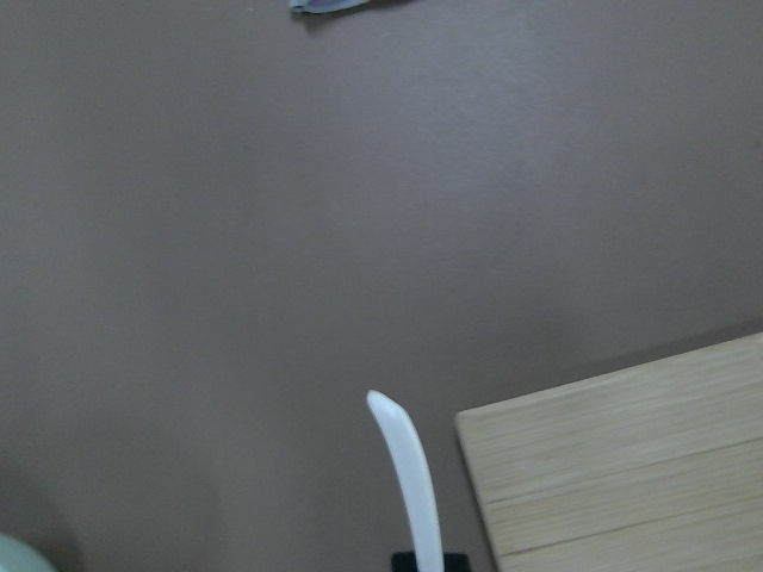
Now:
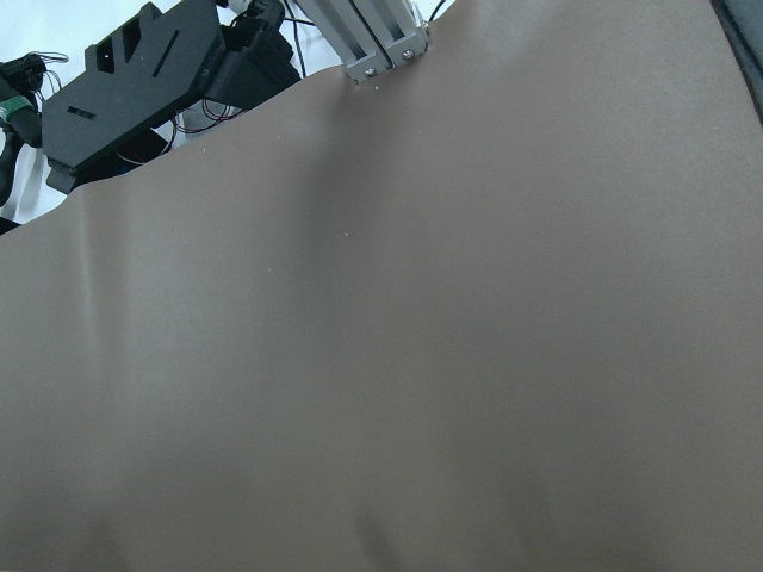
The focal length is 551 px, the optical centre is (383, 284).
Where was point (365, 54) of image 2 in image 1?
out of view
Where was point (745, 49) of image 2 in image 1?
out of view
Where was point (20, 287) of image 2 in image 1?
out of view
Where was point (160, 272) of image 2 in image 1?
out of view
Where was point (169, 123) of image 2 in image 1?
out of view
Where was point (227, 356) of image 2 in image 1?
out of view
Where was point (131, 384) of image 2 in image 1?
out of view
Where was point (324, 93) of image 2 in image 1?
out of view
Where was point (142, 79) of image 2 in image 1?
out of view
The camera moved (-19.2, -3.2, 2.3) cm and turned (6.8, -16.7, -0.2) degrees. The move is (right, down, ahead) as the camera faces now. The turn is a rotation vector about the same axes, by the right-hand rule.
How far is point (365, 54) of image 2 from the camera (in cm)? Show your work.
Match in image 1: out of view, so can't triangulate
Depth ≈ 42.5 cm
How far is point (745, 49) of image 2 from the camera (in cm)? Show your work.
Match in image 1: out of view, so can't triangulate
Depth ≈ 32.8 cm
